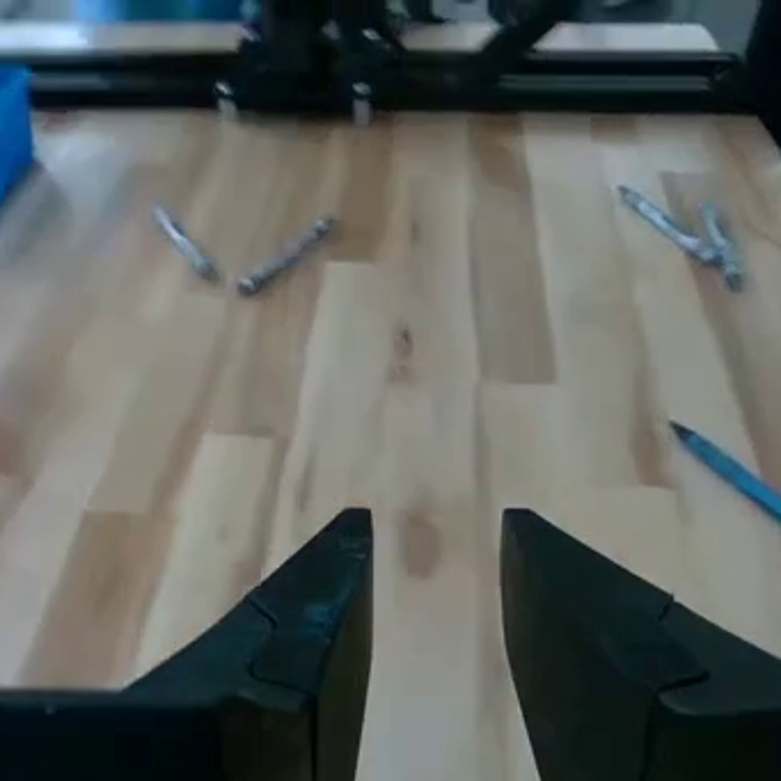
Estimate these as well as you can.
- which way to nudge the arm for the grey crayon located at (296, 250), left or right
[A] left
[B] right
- [A] left
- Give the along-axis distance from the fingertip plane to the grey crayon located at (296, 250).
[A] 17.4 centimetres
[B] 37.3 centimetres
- [B] 37.3 centimetres
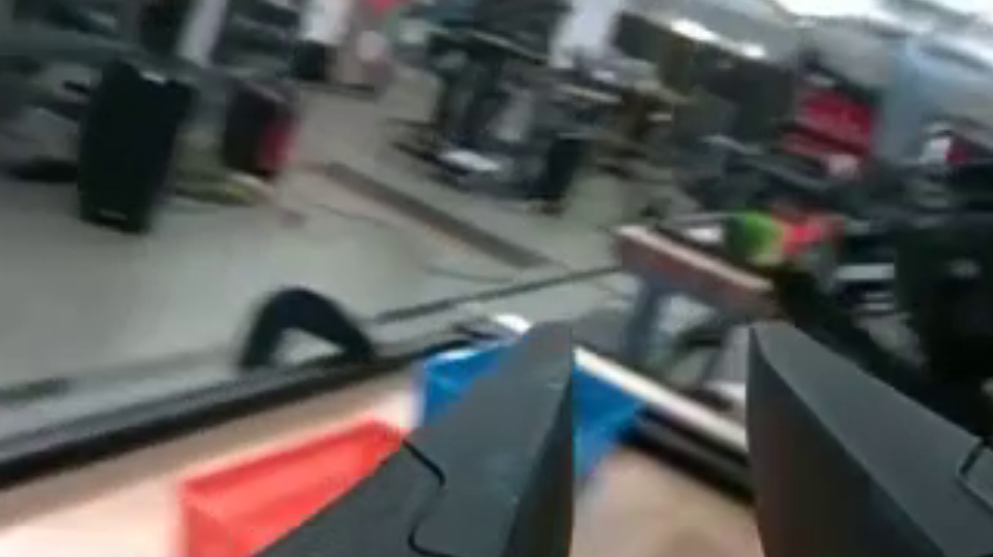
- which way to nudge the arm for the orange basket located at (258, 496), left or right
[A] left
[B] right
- [A] left
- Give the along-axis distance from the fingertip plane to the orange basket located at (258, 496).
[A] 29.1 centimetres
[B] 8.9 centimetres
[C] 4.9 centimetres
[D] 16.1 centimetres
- [A] 29.1 centimetres
